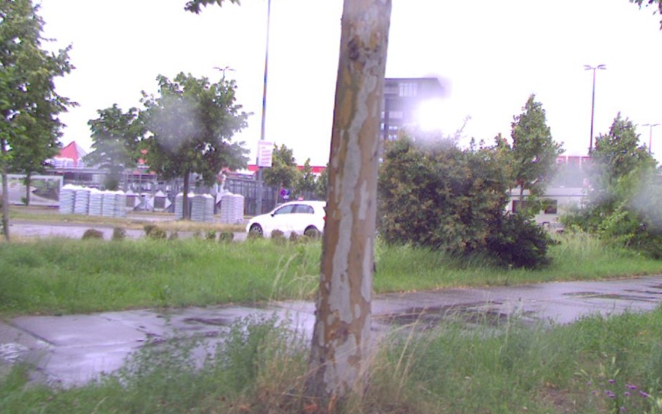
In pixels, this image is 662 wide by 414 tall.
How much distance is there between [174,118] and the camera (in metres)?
35.4

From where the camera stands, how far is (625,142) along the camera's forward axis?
36500mm

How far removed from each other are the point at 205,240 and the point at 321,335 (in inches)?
381

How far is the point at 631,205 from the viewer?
23.2m

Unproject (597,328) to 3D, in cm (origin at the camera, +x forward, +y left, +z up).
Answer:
(826, -288, -127)

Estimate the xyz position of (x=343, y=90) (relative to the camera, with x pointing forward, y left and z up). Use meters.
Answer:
(4.19, -0.06, 0.62)

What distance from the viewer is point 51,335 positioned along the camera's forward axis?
308 inches

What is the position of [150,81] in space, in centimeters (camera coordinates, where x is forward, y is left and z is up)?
(3590, 861, 577)

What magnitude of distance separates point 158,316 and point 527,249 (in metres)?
11.0

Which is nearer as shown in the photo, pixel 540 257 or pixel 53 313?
pixel 53 313

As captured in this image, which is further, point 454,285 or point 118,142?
point 118,142

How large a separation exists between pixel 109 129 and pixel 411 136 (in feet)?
140

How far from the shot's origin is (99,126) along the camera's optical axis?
182 feet

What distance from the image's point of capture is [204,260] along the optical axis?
48.0 ft

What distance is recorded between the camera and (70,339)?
7.53 metres

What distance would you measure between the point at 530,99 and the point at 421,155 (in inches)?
658

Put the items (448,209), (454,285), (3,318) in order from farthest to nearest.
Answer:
1. (448,209)
2. (454,285)
3. (3,318)

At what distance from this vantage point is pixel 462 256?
16.9m

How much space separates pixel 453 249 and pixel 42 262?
28.3 ft

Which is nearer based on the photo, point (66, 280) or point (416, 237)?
point (66, 280)

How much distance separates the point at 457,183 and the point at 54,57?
10.1m

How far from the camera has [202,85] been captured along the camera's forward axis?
36.6 meters

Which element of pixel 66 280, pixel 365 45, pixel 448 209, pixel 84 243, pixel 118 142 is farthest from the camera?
pixel 118 142
